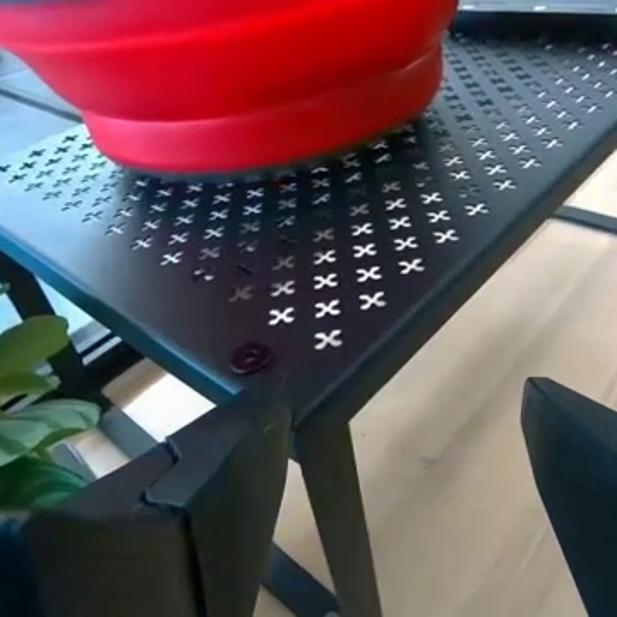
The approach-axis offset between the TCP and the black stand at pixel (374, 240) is 0.064 meters.
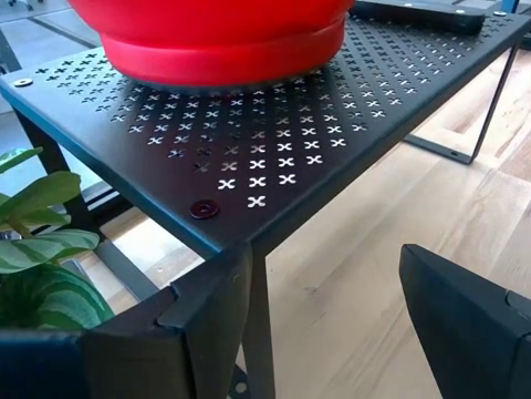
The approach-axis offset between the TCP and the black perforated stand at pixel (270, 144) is 0.062 meters.
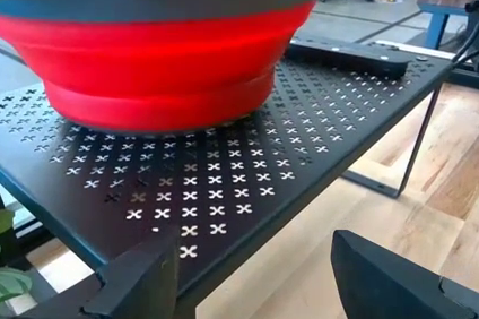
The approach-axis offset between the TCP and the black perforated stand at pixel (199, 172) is 0.078 meters.
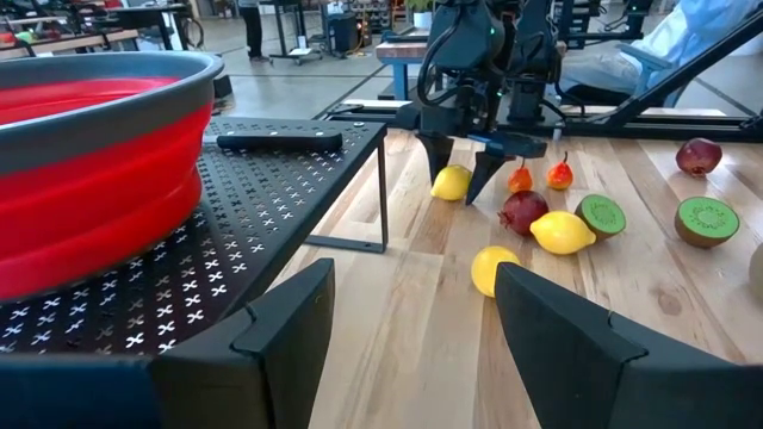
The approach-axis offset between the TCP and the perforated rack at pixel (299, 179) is 0.160 meters.
